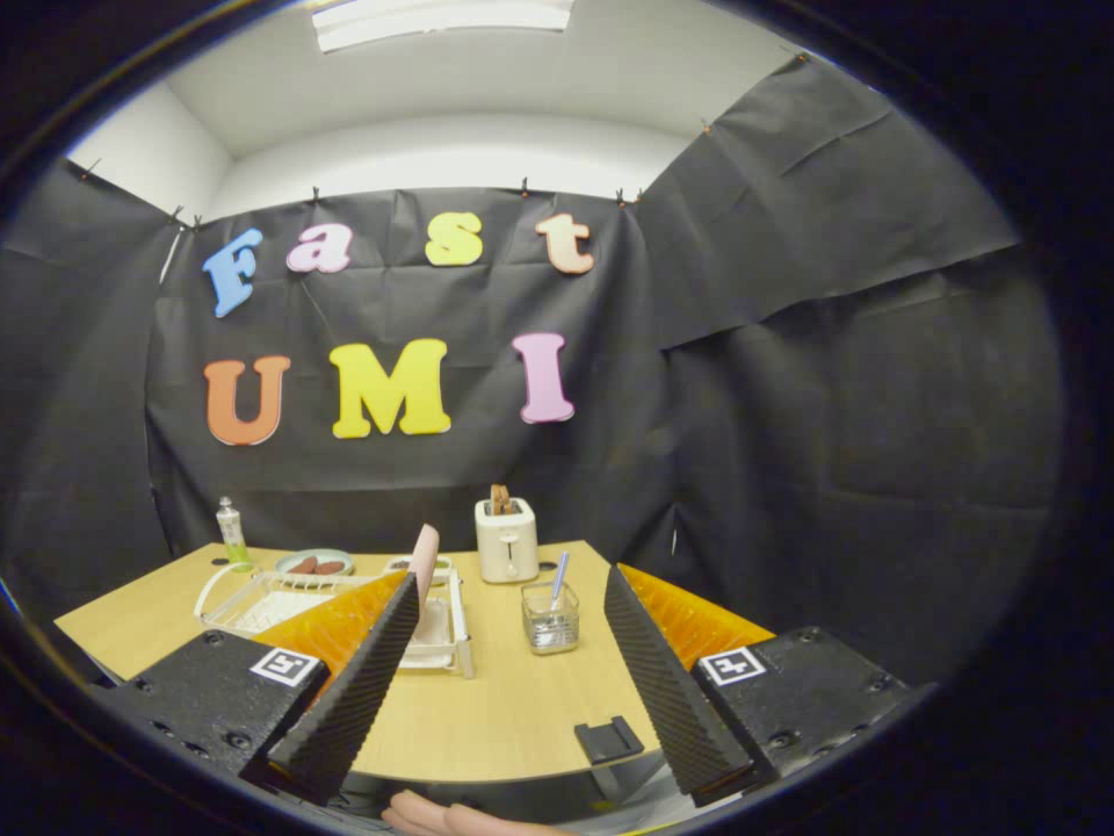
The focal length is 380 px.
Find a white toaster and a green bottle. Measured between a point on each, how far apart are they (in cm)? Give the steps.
White toaster: pixel (506, 540), depth ≈ 74.1 cm
Green bottle: pixel (232, 534), depth ≈ 67.8 cm
Gap in the image plane ≈ 67.2 cm
Depth gap = 74.1 − 67.8 = 6.3 cm
Straight-line distance = √(gap in the image plane² + depth gap²) = √(67.2² + 6.3²) = 67.5 cm
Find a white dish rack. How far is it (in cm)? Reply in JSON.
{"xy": [262, 597], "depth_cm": 53.5}
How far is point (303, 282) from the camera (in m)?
0.984
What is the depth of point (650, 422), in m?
1.164
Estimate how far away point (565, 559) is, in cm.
57.0
